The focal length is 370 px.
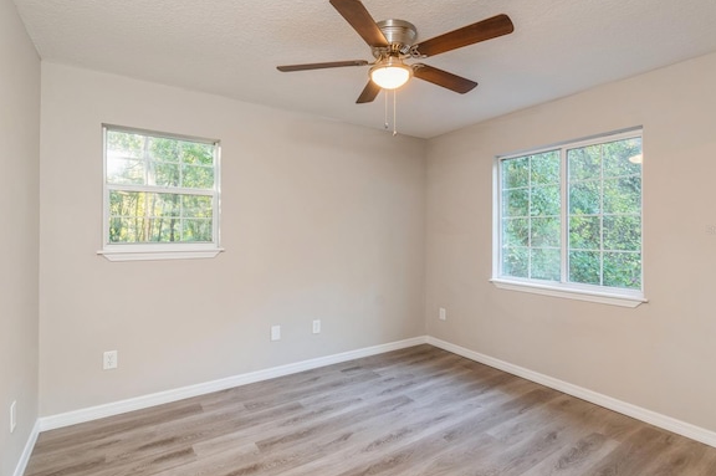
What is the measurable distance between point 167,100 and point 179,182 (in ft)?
2.09

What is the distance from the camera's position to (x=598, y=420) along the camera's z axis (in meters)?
2.67

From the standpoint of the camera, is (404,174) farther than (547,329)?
Yes

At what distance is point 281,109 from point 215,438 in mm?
2654

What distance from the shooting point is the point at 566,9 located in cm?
188

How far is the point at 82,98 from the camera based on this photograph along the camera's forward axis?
253cm

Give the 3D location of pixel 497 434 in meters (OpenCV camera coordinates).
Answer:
(0.92, 1.29, 2.48)

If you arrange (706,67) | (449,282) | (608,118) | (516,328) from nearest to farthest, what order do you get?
(706,67)
(608,118)
(516,328)
(449,282)

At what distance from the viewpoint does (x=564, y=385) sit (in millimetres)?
3127

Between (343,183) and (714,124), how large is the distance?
2798mm

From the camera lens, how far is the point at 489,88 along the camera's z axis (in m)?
2.89

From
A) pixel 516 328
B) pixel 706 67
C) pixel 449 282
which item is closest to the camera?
pixel 706 67

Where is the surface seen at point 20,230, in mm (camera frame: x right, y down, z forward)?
(-1829, -42, 1979)

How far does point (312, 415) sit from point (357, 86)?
2.49 m

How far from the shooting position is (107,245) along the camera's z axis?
105 inches

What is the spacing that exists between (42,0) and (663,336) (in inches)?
165

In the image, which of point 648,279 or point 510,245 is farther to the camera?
point 510,245

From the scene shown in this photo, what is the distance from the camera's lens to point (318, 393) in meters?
3.06

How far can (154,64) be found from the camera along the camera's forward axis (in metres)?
2.47

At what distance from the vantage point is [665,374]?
257 cm

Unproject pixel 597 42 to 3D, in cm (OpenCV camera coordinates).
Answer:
(143, -117, 220)

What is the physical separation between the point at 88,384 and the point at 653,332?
3.96m

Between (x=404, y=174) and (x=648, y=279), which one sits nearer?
(x=648, y=279)
